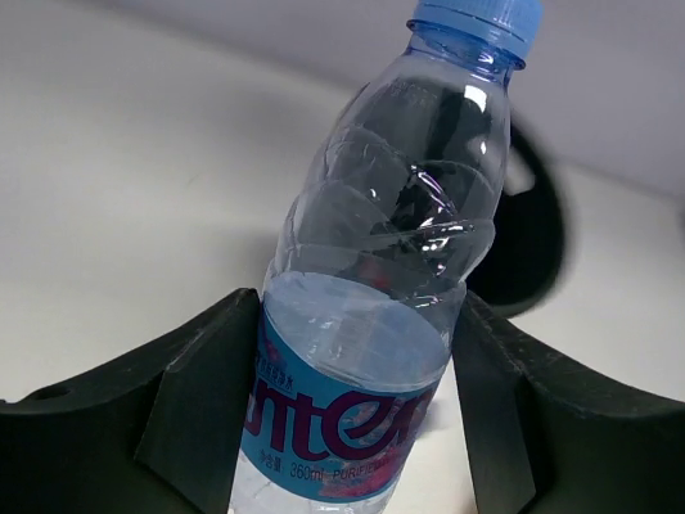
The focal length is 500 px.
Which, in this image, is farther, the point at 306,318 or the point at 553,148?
the point at 553,148

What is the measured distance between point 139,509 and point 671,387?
81.6cm

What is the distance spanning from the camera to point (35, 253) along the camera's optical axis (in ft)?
1.500

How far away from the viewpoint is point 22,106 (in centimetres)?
50.5

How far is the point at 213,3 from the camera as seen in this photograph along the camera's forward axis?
0.584m

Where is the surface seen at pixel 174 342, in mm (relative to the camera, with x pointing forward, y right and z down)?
(103, -33, 17)

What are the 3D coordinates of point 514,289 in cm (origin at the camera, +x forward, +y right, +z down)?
(36.9, 12.9, 2.4)

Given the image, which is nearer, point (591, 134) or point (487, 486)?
point (487, 486)

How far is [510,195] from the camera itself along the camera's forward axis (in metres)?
0.418

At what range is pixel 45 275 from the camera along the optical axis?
1.487 ft

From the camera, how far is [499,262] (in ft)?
1.377

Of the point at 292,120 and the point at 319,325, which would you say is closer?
the point at 319,325

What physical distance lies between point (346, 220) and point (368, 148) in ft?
0.058

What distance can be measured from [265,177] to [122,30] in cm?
23.8

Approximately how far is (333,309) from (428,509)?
45.4cm

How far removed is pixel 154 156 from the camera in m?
0.536

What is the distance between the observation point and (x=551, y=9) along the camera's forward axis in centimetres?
56.4

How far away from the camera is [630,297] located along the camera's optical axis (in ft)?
2.427

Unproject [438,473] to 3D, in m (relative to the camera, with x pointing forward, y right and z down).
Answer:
(0.514, 0.099, 0.222)

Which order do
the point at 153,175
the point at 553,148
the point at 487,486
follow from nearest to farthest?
1. the point at 487,486
2. the point at 153,175
3. the point at 553,148

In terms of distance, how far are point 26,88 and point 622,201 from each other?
86.4 centimetres

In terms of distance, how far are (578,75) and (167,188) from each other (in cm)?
54.1

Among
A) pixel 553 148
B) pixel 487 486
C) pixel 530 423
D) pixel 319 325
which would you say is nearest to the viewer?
pixel 530 423
